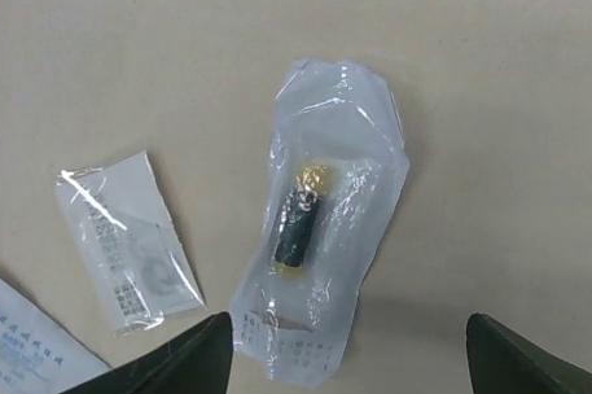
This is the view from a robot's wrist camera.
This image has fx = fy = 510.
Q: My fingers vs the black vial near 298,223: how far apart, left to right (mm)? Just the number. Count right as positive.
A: -19
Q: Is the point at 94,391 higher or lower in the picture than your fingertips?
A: lower
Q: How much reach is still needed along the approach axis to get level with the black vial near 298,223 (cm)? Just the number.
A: 4.8
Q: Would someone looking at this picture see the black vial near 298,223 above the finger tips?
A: yes
